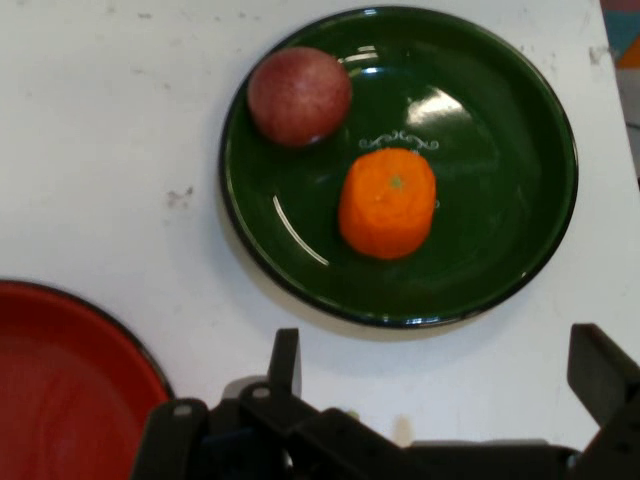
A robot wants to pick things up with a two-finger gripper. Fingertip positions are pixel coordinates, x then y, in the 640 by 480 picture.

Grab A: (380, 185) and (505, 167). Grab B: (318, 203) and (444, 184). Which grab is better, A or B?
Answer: B

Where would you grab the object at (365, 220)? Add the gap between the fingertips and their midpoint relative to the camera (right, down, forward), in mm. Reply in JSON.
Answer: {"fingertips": [[325, 195], [446, 226]], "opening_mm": 78, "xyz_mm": [41, -18, 381]}

